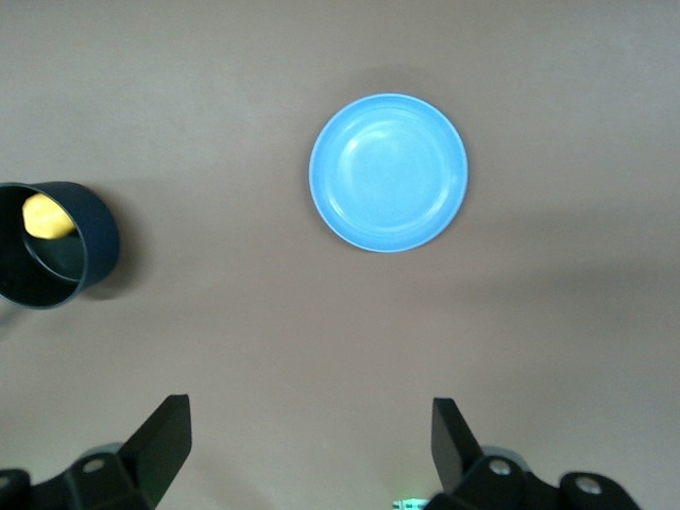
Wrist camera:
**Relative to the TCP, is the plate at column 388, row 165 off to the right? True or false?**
true

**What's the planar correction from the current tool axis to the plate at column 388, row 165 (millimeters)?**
You'd move 74 millimeters to the right and 135 millimeters up.

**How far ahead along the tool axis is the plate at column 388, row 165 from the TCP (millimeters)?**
I'd say 393 millimeters.

